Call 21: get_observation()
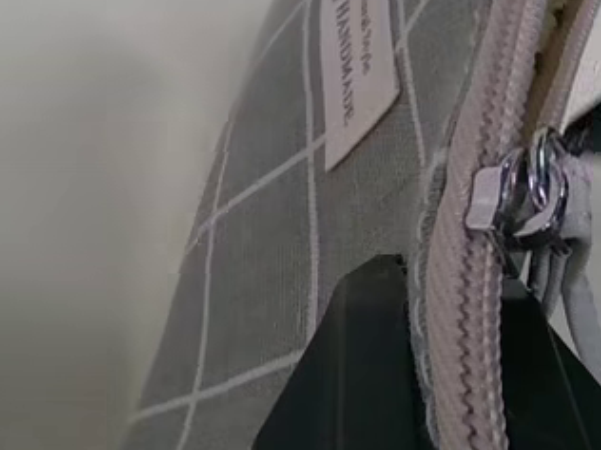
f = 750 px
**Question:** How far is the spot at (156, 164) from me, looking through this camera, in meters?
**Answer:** Around 0.216 metres.

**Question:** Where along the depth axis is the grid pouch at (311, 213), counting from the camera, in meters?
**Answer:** Around 0.129 metres.

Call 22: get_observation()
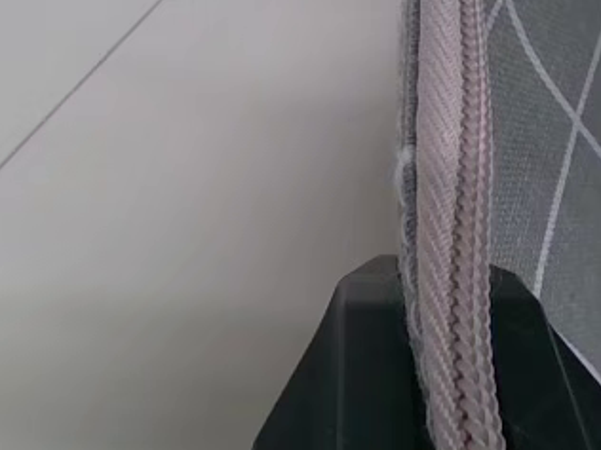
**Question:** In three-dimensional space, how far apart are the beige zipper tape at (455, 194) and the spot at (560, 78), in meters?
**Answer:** Around 0.060 metres.

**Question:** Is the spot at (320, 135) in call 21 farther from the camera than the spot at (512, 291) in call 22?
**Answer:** Yes.

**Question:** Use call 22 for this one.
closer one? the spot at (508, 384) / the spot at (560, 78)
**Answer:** The spot at (508, 384).

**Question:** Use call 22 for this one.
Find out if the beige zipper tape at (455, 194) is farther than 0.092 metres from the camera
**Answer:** No.

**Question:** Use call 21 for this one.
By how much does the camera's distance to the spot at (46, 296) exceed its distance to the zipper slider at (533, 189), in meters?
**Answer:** Around 0.101 metres.

